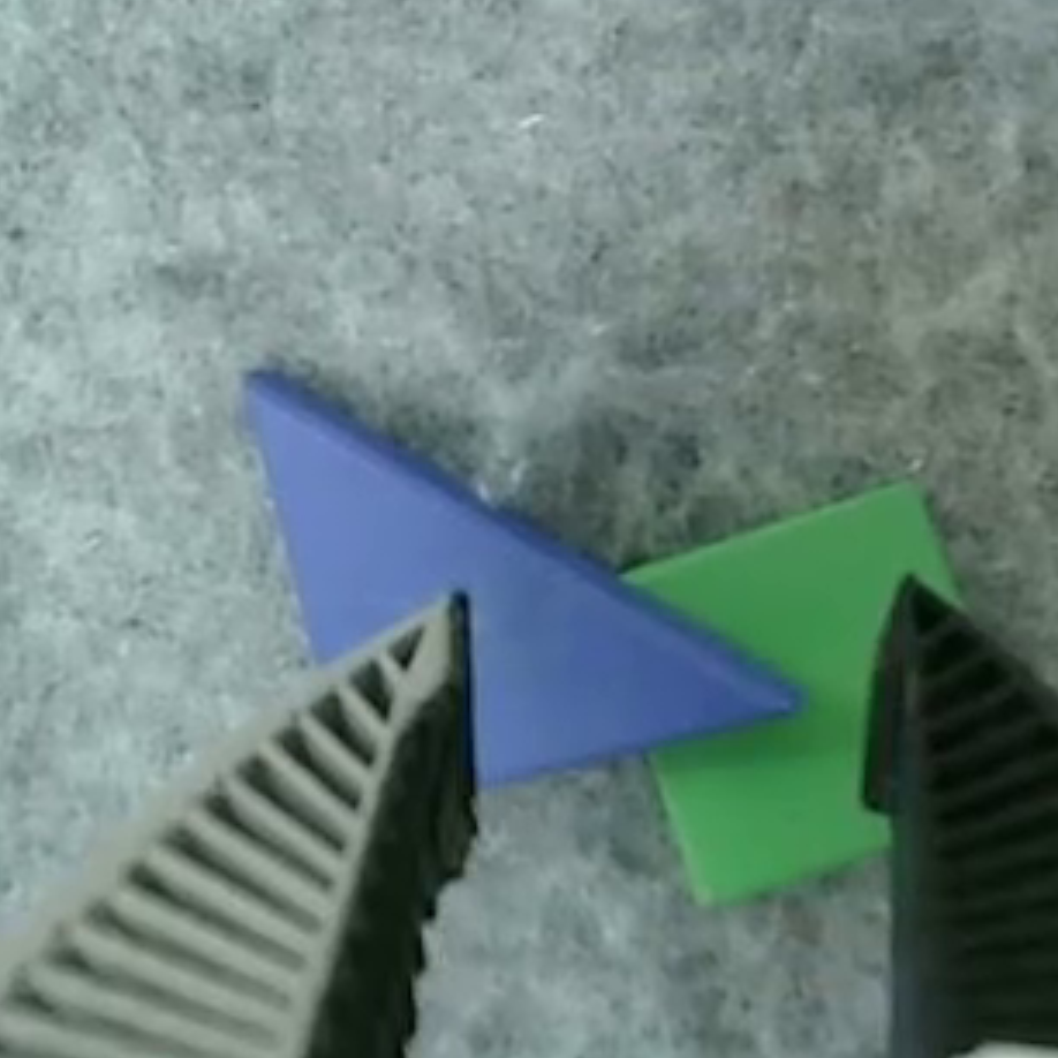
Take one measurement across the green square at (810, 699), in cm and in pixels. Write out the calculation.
Real size ~ 3.5 cm
Endpoints: (755, 534), (862, 855)
Size in pixels = sqrt((862 - 755)**2 + (855 - 534)**2) = 338 px
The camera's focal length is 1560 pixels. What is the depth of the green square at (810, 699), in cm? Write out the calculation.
Depth = focal length * real size / size in pixels = 1560 * 3.5 / 338 = 16.2 cm
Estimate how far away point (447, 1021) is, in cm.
16.9
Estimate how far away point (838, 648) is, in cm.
16.1
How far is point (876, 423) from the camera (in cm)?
17.4
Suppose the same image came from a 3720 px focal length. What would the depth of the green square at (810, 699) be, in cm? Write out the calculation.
Depth = focal length * real size / size in pixels = 3720 * 3.5 / 338 = 38.5 cm
